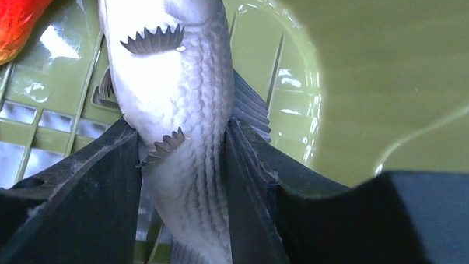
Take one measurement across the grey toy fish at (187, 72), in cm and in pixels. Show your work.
True span: about 4.4 cm
Endpoints: (117, 100), (231, 55)
Span in pixels = sqrt((231 - 117)^2 + (100 - 55)^2) = 123 px
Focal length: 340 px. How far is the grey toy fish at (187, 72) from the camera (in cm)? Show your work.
Distance from the camera = focal length * true span / span in pixels = 340 * 4.4 / 123 = 12.2 cm
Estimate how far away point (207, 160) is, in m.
0.120
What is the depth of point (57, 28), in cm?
14.9
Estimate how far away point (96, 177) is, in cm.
8.1
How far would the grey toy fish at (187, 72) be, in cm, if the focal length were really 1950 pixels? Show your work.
Distance from the camera = focal length * true span / span in pixels = 1950 * 4.4 / 123 = 69.8 cm
